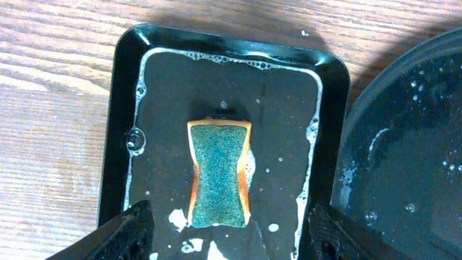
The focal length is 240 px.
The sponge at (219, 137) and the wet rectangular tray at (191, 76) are 6.5 centimeters apart.
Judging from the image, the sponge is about 8.7 centimeters long.
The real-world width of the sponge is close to 4.3 centimeters.
